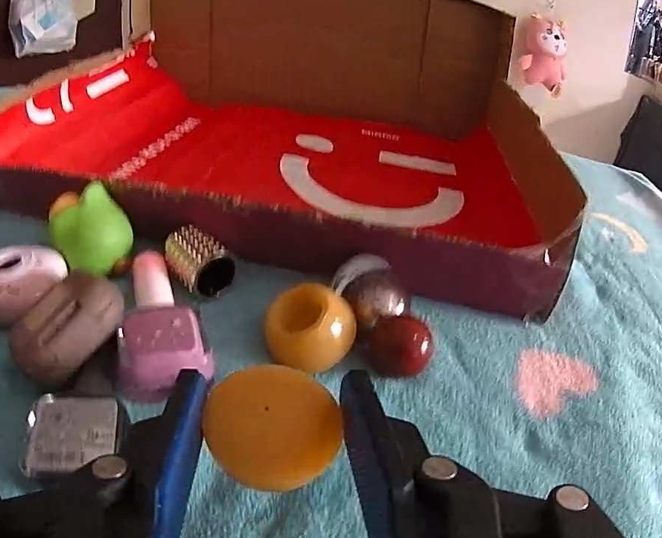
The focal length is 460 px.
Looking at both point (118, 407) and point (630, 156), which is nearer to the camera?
point (118, 407)

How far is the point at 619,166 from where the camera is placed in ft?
4.543

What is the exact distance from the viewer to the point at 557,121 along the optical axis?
4.555 ft

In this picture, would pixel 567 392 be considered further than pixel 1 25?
No

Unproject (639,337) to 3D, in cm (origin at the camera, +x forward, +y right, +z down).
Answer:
(22.2, 18.3, 4.0)

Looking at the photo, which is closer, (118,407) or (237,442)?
(237,442)

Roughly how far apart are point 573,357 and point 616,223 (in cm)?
21.2

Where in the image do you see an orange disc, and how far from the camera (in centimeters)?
[271, 440], 10.5 centimeters

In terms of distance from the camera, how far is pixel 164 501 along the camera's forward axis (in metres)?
0.068

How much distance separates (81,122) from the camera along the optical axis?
31.7cm

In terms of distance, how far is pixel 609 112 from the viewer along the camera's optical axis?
1.335 m

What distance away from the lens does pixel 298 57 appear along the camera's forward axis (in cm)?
40.8

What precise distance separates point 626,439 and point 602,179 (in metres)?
0.369

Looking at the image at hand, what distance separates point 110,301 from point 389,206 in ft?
0.644

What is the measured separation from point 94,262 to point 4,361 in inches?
2.53

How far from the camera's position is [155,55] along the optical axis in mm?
422

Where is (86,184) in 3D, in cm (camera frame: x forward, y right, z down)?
(20.8, -12.5, -4.4)

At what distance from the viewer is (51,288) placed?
0.521 ft
